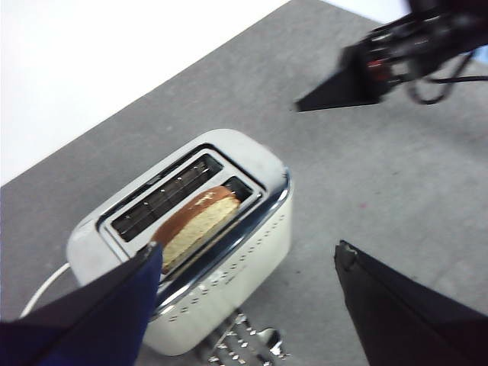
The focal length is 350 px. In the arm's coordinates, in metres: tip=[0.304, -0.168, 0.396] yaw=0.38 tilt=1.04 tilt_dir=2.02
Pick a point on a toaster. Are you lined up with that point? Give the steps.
Toaster: pixel (212, 278)
Spot straight below the gripper: below the image
Offset right in the image ≈ -0.067 m
Offset up in the image ≈ 0.087 m
Image right, in the arm's axes = (cos(yaw), sin(yaw)) = (cos(0.38), sin(0.38)) = (0.929, 0.371)
Image up, in the arm's axes = (-sin(yaw), cos(yaw)) = (-0.371, 0.929)
Move = offset right · image right + offset up · image up = -0.067 · (0.929, 0.371) + 0.087 · (-0.371, 0.929) = (-0.095, 0.056) m
New position = tip + move = (0.304, -0.168) + (-0.095, 0.056) = (0.209, -0.112) m
Distance to move = √((-0.095)² + 0.056²) = 0.110 m
Lined up (within 0.02 m)? 0.110 ≥ 0.02, so no
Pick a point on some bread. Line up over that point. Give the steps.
Bread: pixel (181, 232)
Spot straight below the gripper: below the image
Offset right in the image ≈ -0.085 m
Offset up in the image ≈ 0.107 m
Image right, in the arm's axes = (cos(yaw), sin(yaw)) = (cos(0.38), sin(0.38)) = (0.929, 0.371)
Image up, in the arm's axes = (-sin(yaw), cos(yaw)) = (-0.371, 0.929)
Move = offset right · image right + offset up · image up = -0.085 · (0.929, 0.371) + 0.107 · (-0.371, 0.929) = (-0.119, 0.068) m
New position = tip + move = (0.304, -0.168) + (-0.119, 0.068) = (0.185, -0.100) m
Distance to move = √((-0.119)² + 0.068²) = 0.137 m
Lined up before the move (within 0.02 m)? 0.137 ≥ 0.02, so no
